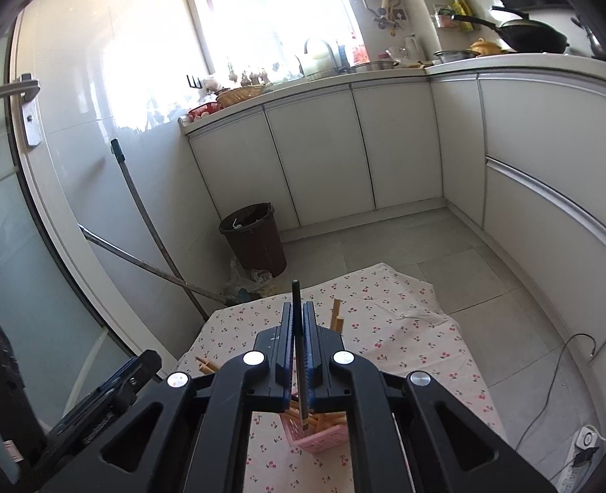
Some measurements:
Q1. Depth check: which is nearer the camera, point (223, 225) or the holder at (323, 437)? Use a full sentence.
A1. In the depth comparison of point (223, 225) and the holder at (323, 437), the closer one is the holder at (323, 437).

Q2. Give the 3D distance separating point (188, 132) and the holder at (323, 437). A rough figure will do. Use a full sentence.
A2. distance from point (188, 132) to the holder at (323, 437) is roughly 125 cm

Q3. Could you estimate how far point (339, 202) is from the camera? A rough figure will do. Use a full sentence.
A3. Point (339, 202) lies at roughly 122 cm from the camera.

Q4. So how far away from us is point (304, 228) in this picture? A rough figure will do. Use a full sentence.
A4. Point (304, 228) has a depth from the camera of 130 cm.

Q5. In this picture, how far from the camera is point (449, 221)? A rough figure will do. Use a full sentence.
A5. Point (449, 221) is at a depth of 112 cm.

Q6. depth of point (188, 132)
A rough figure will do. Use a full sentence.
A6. From the lens, point (188, 132) is about 101 cm away.

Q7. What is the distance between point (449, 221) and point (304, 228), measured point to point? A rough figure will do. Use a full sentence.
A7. Measured in 3D, the distance from point (449, 221) to point (304, 228) is 78 cm.

